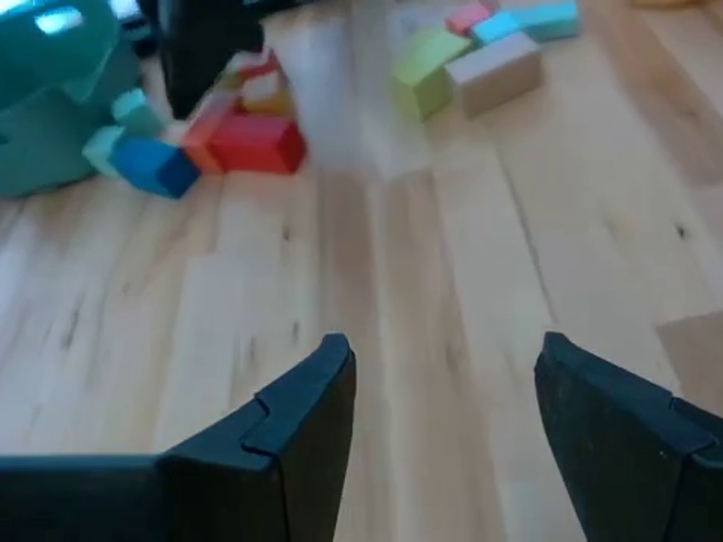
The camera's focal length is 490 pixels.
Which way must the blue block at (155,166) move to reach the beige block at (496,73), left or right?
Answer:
Right
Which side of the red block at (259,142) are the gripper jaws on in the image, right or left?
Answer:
Right
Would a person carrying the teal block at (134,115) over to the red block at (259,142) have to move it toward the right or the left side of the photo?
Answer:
Right
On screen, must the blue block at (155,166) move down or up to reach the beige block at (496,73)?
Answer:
Up
